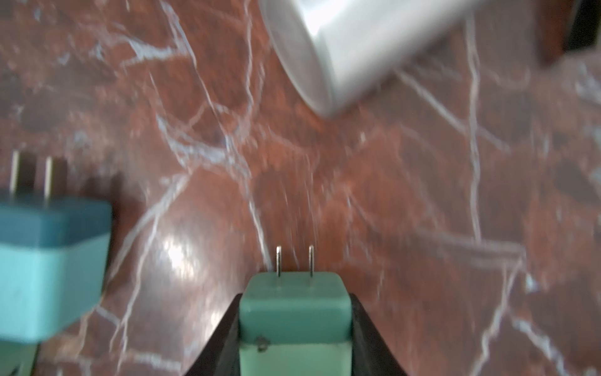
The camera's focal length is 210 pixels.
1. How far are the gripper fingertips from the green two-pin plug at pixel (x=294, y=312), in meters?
About 0.020 m.
